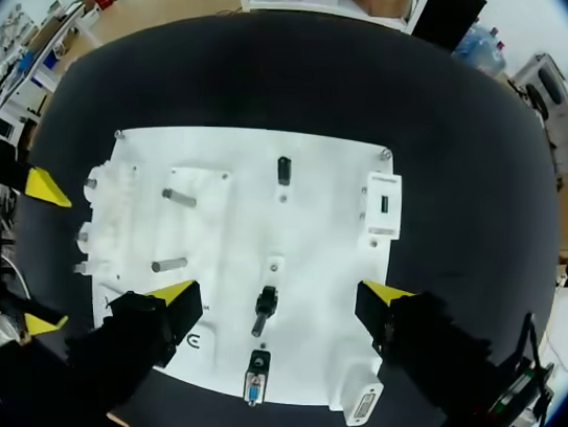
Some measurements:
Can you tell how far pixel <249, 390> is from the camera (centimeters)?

11.3cm.

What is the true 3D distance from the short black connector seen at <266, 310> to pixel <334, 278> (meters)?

Around 0.060m, point to point.

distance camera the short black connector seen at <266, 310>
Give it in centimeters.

It's roughly 13.0cm from the lens.

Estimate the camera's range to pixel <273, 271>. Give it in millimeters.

About 165mm from the camera.

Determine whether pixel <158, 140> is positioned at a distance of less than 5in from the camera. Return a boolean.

False

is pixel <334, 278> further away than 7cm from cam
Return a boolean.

True

